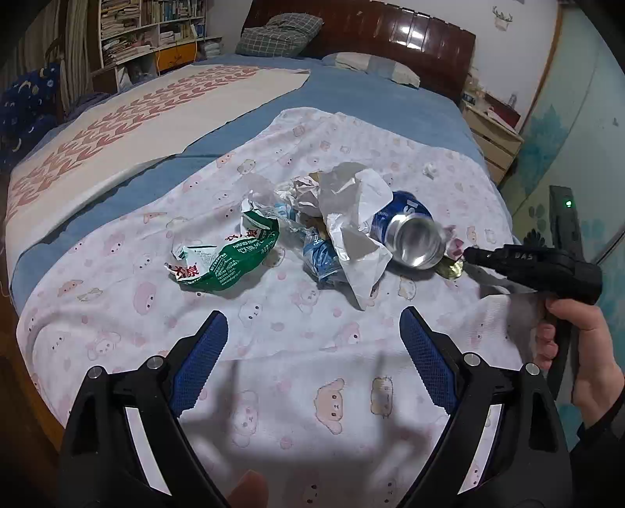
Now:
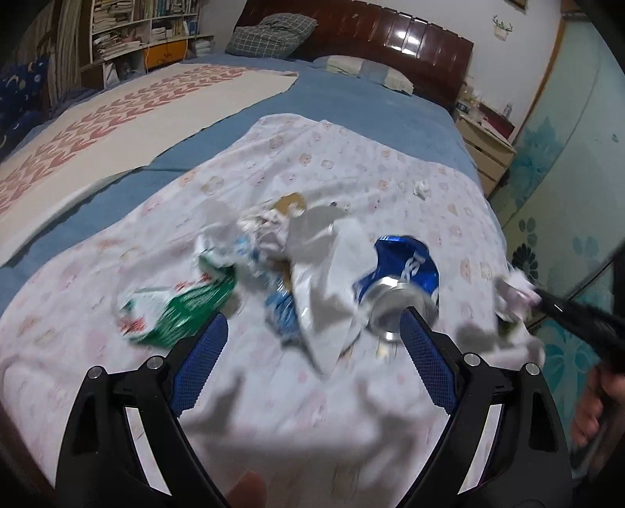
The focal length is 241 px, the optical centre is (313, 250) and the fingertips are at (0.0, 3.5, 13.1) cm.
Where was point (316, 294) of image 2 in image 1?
[348, 233]
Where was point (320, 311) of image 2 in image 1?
[352, 248]
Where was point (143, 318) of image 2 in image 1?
[195, 266]
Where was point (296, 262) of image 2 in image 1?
[329, 213]
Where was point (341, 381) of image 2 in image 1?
[370, 315]
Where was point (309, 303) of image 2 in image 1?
[342, 244]
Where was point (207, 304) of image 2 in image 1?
[256, 249]
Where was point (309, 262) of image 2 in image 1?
[340, 211]
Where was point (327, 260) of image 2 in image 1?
[355, 205]
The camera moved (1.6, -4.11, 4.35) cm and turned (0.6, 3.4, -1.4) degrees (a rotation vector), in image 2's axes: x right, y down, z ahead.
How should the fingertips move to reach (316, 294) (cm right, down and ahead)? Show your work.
Match in image 1: (348, 233)
Lens distortion: small
With the camera's turn undone = (348, 233) rotated by (-0.6, -3.4, 1.4) degrees = (334, 236)
Parallax in y = 236 − 294 = -58 px
Pixels from centre = 236 − 250 = -14 px
Depth = (focal length × move down − pixels from centre × move ahead) ÷ parallax = (241 × (-4.11) − (-14) × 4.35) ÷ (-58) = (-990.51 − (-60.9)) ÷ (-58) = -929.61 ÷ (-58) = 16.0 cm
Right of the camera = (x − centre x) × depth ÷ focal length = (316 − 313) × 16.0 ÷ 241 = 0.2 cm
Down from the camera = (y − centre y) × depth ÷ focal length = (294 − 250) × 16.0 ÷ 241 = 2.9 cm
From the fingertips = (right, down, depth) − fingertips = (0.2, 2.9, 16.0) − (0.0, 3.5, 13.1) = (0.2, -0.6, 2.9) cm
If I closed now, would that point be between the fingertips? no
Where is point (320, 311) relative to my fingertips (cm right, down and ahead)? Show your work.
Match in image 1: (352, 248)
Lens distortion: small
With the camera's turn undone = (352, 248) rotated by (-0.6, -3.4, 1.4) degrees = (337, 251)
Parallax in y = 251 − 311 = -60 px
Pixels from centre = 251 − 250 = 1 px
Depth = (focal length × move down − pixels from centre × move ahead) ÷ parallax = (241 × (-4.11) − 1 × 4.35) ÷ (-60) = (-990.51 − 4.35) ÷ (-60) = -994.86 ÷ (-60) = 16.6 cm
Right of the camera = (x − centre x) × depth ÷ focal length = (320 − 313) × 16.6 ÷ 241 = 0.5 cm
Down from the camera = (y − centre y) × depth ÷ focal length = (311 − 250) × 16.6 ÷ 241 = 4.2 cm
From the fingertips = (right, down, depth) − fingertips = (0.5, 4.2, 16.6) − (0.0, 3.5, 13.1) = (0.5, 0.7, 3.5) cm
If I closed now, would that point be between the fingertips? no
